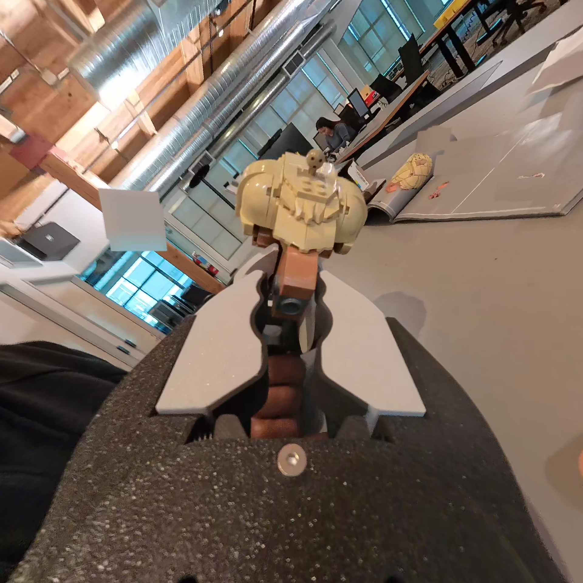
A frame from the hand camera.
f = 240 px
Query: The grey socket seen at (291, 305) to the person seen at (334, 132), how far? Answer in a sentence.
Result: The distance is about 4183 millimetres.
Query: Along the viewing direction, how far away is the person seen at (334, 132)? Answer in a sentence.
Result: The camera is 3556 millimetres from the person seen at (334, 132).
Query: Depth reading at the open booklet seen at (473, 189)? Tell me briefly.
Result: Depth: 247 millimetres.
